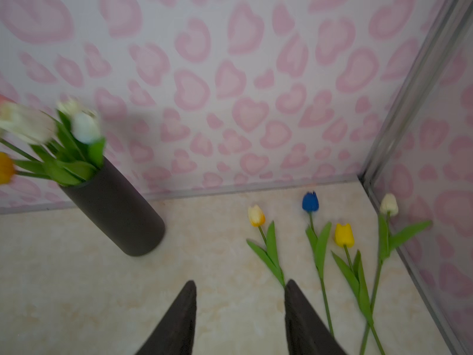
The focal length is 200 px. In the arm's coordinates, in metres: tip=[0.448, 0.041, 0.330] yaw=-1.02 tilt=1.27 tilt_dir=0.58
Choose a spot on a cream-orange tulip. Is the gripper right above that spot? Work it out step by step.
Cream-orange tulip: at (256, 216)
Where the gripper would land: below the image
Error right in the image ~ 0.015 m
Error up in the image ~ 0.223 m
Image right, in the arm's axes = (cos(yaw), sin(yaw)) = (cos(-1.02), sin(-1.02)) = (0.523, -0.852)
Image up, in the arm's axes = (-sin(yaw), cos(yaw)) = (0.852, 0.523)
Move = error right * image right + error up * image up = 0.015 * (0.523, -0.852) + 0.223 * (0.852, 0.523) = (0.198, 0.104) m
Target = tip + move = (0.448, 0.041) + (0.198, 0.104) = (0.646, 0.145) m
Length of the move = sqrt(0.198**2 + 0.104**2) = 0.224 m
Lined up (within 0.02 m)? 0.224 >= 0.02, so no
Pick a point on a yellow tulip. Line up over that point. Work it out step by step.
Yellow tulip: at (344, 235)
Where the gripper would land: below the image
Error right in the image ~ 0.181 m
Error up in the image ~ 0.170 m
Image right, in the arm's axes = (cos(yaw), sin(yaw)) = (cos(-1.02), sin(-1.02)) = (0.523, -0.852)
Image up, in the arm's axes = (-sin(yaw), cos(yaw)) = (0.852, 0.523)
Move = error right * image right + error up * image up = 0.181 * (0.523, -0.852) + 0.170 * (0.852, 0.523) = (0.240, -0.065) m
Target = tip + move = (0.448, 0.041) + (0.240, -0.065) = (0.688, -0.024) m
Length of the move = sqrt(0.240**2 + (-0.065)**2) = 0.249 m
Already lined up (within 0.02 m)? 0.249 >= 0.02, so no
